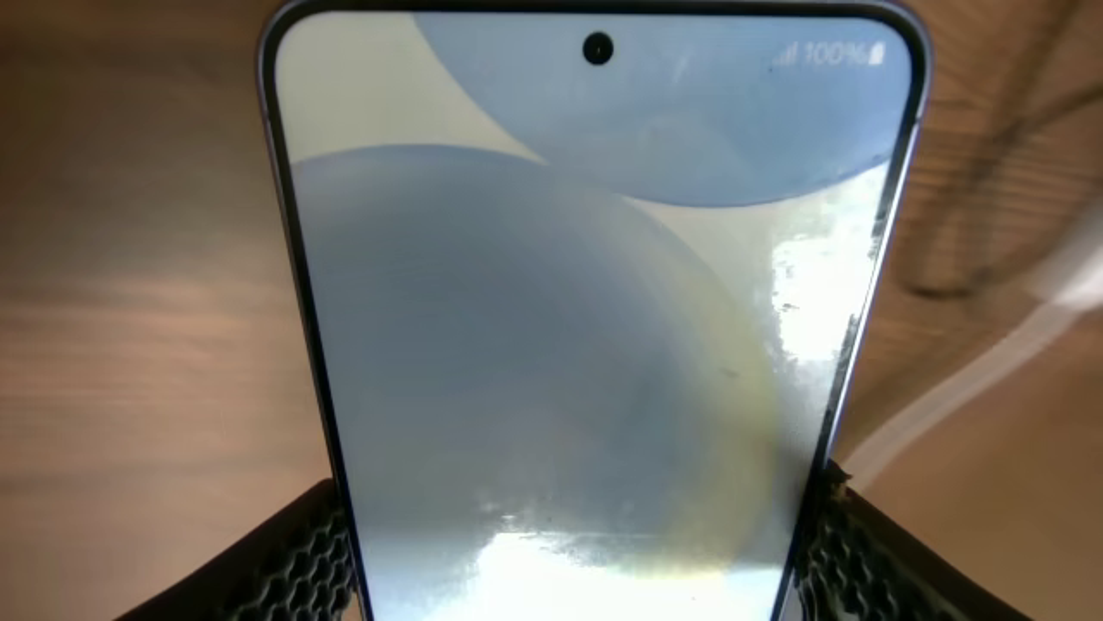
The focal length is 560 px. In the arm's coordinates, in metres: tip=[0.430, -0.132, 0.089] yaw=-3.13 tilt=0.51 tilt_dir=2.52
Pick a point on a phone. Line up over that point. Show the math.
Phone: pixel (592, 178)
Spot straight below the gripper: (547, 509)
Error right in the picture ≈ 0.011 m
Error up in the picture ≈ 0.056 m
Picture right, in the arm's axes = (cos(yaw), sin(yaw)) = (cos(-3.13), sin(-3.13)) = (-1.000, -0.012)
Picture up, in the arm's axes = (-sin(yaw), cos(yaw)) = (0.012, -1.000)
Move = error right × picture right + error up × picture up = 0.011 × (-1.000, -0.012) + 0.056 × (0.012, -1.000) = (-0.010, -0.056) m
Target = tip + move = (0.430, -0.132) + (-0.010, -0.056) = (0.420, -0.188) m
Length of the move = √((-0.010)² + (-0.056)²) = 0.057 m
Lined up before the move (within 0.02 m)? 0.057 ≥ 0.02, so no
